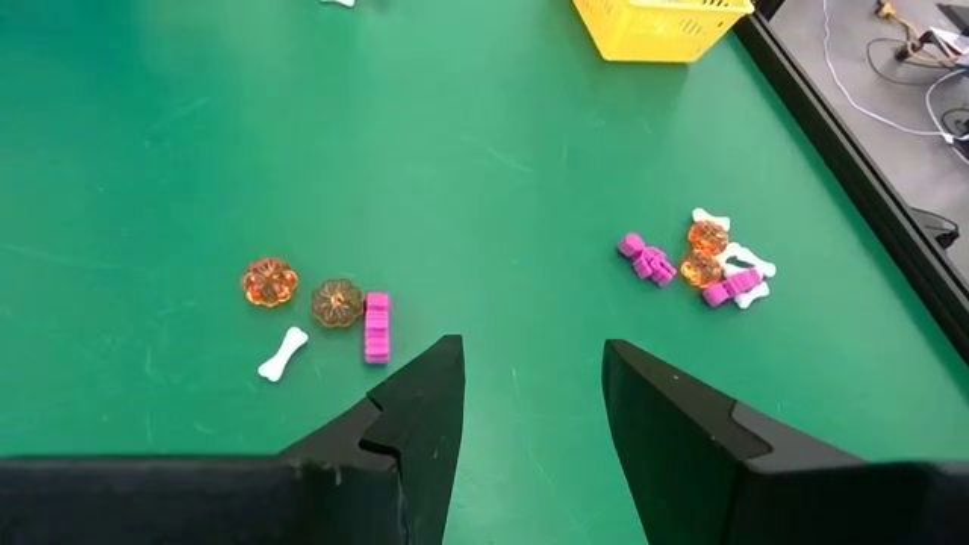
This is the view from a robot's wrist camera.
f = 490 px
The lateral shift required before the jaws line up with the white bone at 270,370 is 10.7cm to the left.
